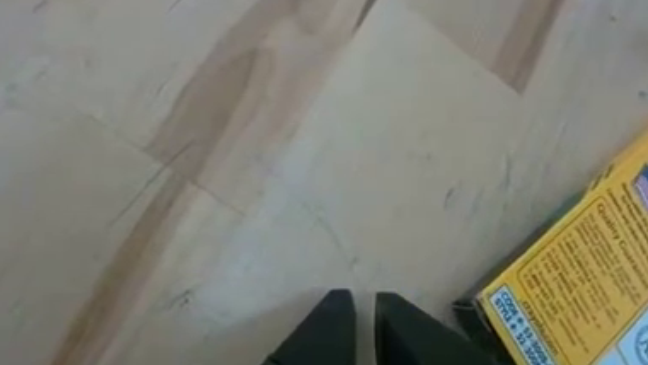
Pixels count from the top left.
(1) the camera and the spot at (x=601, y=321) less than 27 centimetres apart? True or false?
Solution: true
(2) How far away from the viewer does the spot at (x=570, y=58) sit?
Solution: approx. 14.6 centimetres
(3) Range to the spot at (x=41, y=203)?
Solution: approx. 9.2 centimetres
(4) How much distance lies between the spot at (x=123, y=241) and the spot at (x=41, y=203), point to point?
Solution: approx. 1.5 centimetres
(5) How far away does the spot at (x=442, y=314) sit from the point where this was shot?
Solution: approx. 11.6 centimetres
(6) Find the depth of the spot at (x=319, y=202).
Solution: approx. 11.1 centimetres
